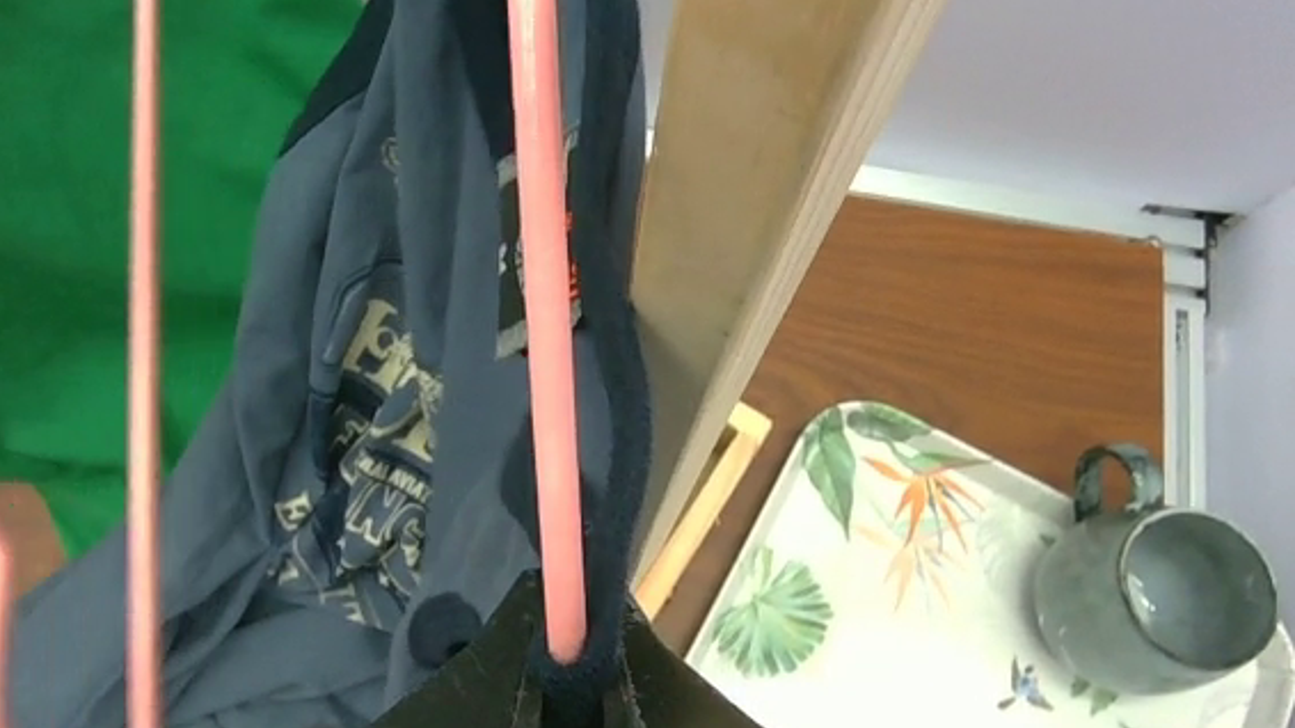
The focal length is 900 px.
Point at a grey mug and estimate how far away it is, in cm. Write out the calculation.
Position in the image: (1154, 594)
Edge pixels: (1074, 669), (1205, 513)
Span in pixels = √((1205 − 1074)² + (669 − 513)²) = 204 px
Actual span ≈ 10.1 cm
Distance from the camera = focal length × actual span ÷ span in pixels = 900 × 10.1 ÷ 204 = 44.6 cm
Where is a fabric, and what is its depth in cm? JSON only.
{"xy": [337, 511], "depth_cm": 41.0}
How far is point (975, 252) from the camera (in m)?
0.576
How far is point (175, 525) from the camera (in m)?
0.396
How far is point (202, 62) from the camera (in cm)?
35.4
